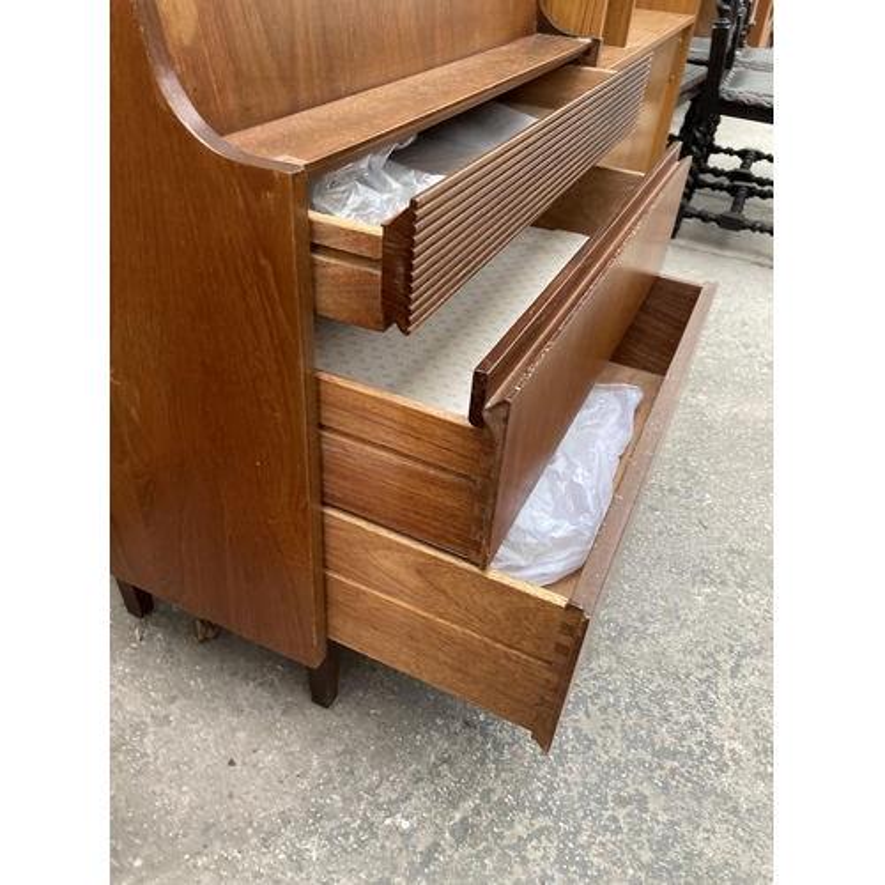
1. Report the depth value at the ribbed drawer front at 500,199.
Around 146 centimetres.
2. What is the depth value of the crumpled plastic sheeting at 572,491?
I'd say 188 centimetres.
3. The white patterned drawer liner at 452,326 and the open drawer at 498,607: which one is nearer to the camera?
That's the open drawer.
